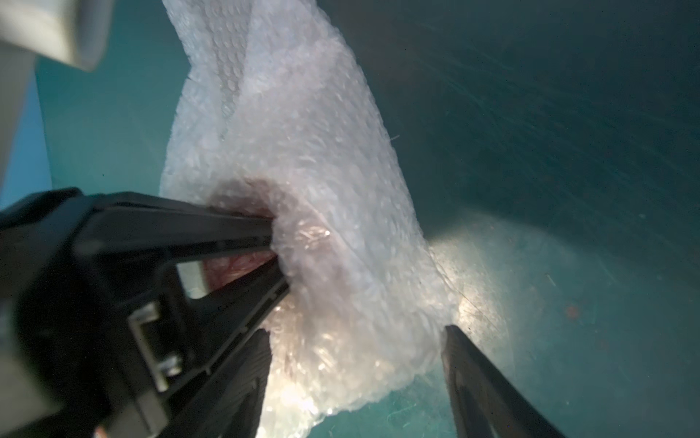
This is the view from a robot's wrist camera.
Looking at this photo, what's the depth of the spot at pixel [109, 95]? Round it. Its depth is about 27 cm.
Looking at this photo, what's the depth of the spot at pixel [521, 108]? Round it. Its depth is about 12 cm.
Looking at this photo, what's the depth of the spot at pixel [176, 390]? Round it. Its depth is about 7 cm.
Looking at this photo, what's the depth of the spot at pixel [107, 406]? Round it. Its depth is about 6 cm.
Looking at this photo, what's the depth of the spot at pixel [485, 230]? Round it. Its depth is about 13 cm.
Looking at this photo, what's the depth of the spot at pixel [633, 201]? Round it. Its depth is about 11 cm.
